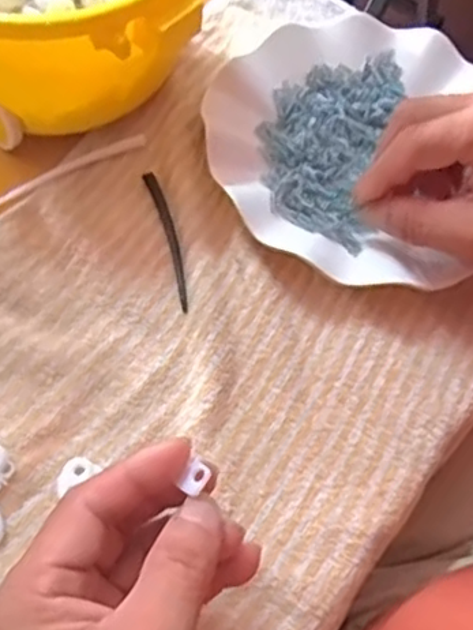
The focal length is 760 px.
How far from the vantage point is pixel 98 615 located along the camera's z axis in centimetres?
24.8

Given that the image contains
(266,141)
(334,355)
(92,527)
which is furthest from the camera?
(266,141)

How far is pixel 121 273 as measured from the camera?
1.290 ft

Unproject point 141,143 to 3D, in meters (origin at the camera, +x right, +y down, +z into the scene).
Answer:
(-0.055, -0.098, 0.429)

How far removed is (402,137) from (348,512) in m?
0.178

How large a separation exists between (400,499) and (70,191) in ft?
0.761

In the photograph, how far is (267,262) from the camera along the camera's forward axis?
402mm

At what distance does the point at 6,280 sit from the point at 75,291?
0.117ft

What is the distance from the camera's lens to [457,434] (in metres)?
0.373

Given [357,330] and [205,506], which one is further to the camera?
[357,330]

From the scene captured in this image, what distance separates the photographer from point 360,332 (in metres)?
0.398

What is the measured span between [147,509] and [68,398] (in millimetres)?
89

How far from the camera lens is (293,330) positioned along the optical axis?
391 mm

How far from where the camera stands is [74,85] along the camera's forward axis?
0.375 meters

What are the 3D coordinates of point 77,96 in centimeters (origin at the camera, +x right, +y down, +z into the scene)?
(-8.3, -11.3, 38.5)

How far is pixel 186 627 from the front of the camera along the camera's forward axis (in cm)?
23.8

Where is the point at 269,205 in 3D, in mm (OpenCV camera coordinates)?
(17, -59, 407)

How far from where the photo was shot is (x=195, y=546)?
0.258 m

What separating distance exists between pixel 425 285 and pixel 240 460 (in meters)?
0.128

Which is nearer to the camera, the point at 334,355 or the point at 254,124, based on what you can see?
the point at 334,355

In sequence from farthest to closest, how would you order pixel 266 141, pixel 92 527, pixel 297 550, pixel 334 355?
pixel 266 141
pixel 334 355
pixel 297 550
pixel 92 527

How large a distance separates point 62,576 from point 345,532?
144 millimetres

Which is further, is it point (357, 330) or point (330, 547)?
point (357, 330)
